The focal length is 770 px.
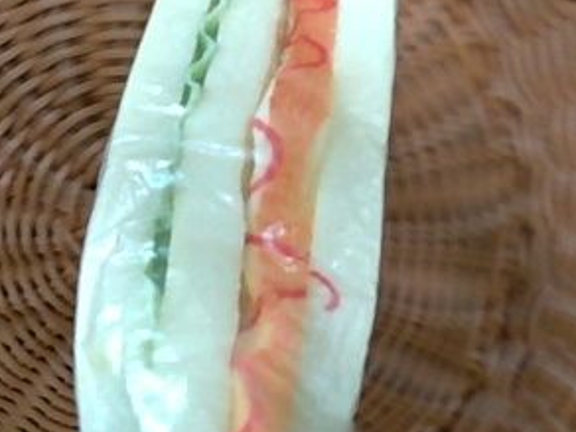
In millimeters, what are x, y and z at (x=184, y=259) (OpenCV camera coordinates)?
(-16, 7, 118)

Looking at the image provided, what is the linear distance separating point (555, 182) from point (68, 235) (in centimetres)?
14.1

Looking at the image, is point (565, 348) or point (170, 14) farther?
point (565, 348)

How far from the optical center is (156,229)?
120 millimetres

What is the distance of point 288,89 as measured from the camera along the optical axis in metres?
0.128

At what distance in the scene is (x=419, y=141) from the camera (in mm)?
218

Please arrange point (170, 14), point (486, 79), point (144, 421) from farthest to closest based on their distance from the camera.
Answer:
point (486, 79) → point (170, 14) → point (144, 421)

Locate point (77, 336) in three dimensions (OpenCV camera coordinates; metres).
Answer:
(-0.033, 0.019, 0.119)

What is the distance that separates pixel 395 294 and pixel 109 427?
0.437 ft

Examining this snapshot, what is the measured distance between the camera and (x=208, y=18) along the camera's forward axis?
5.33 inches

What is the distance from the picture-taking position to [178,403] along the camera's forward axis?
0.112 metres

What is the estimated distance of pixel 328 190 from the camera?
0.124 metres

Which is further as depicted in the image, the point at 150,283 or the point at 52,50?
the point at 52,50

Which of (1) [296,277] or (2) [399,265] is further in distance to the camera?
(2) [399,265]

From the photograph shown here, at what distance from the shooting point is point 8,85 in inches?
8.50

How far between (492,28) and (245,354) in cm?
13.0

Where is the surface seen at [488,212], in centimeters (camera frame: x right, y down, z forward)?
(5.8, -0.1, 22.3)

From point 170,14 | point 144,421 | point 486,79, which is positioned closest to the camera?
point 144,421

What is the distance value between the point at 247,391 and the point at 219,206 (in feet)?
0.094

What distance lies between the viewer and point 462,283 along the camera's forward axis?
229 mm

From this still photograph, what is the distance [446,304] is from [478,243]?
0.069ft

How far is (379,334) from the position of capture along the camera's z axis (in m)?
0.233

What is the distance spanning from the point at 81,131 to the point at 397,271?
0.332ft
